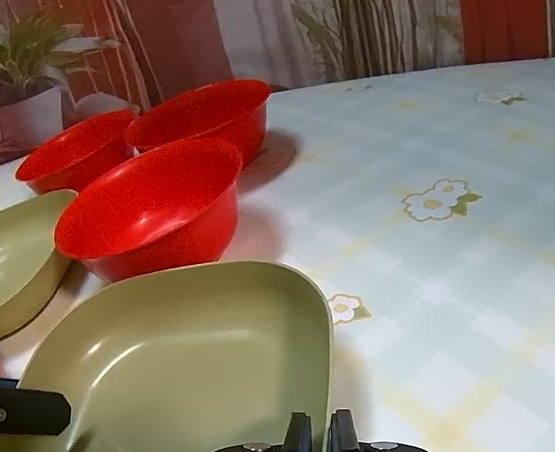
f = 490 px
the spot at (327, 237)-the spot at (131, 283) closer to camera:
The spot at (131, 283).
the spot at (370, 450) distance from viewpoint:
9.6 cm.
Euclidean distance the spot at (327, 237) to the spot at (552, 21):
41.8 cm.
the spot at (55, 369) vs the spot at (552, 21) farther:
The spot at (552, 21).
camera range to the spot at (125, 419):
18.4 cm.
